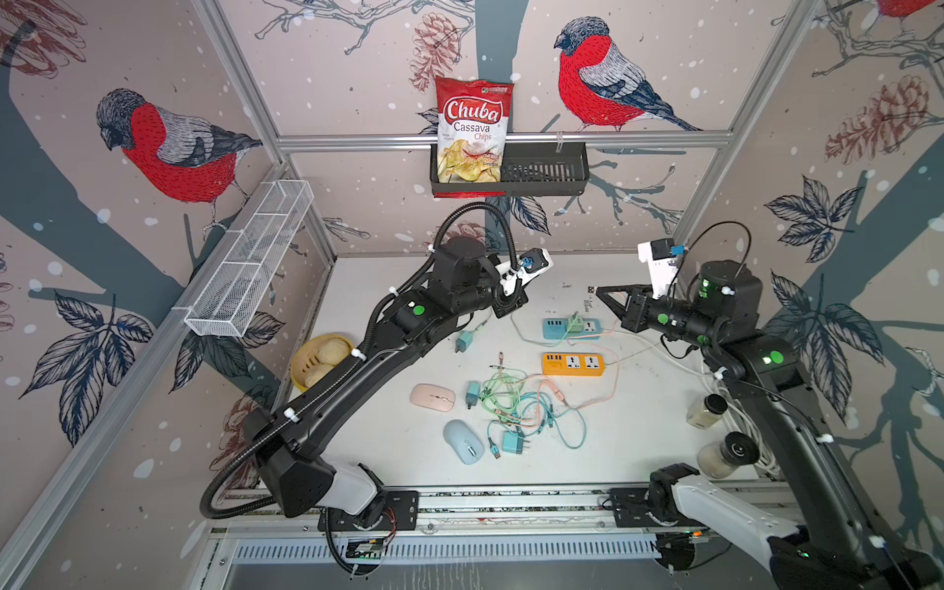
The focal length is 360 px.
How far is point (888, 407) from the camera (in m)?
0.60
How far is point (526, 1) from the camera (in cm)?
76.0
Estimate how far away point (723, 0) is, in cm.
75.1
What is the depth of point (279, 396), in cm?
96.2
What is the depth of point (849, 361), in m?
0.66
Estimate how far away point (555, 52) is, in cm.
83.1
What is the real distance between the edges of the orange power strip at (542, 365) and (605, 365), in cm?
16.8
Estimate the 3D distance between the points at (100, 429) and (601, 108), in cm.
114.5
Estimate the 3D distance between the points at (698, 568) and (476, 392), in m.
0.55
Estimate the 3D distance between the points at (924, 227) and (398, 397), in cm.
99.9
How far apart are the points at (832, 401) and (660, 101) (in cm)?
75.6
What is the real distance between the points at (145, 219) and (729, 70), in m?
1.25
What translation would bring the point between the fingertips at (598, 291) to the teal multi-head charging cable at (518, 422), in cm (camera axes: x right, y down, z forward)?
-12.2, 31.6, 21.5
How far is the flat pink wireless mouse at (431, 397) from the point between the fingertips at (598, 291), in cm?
49.0
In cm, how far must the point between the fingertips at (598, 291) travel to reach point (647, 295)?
11.4
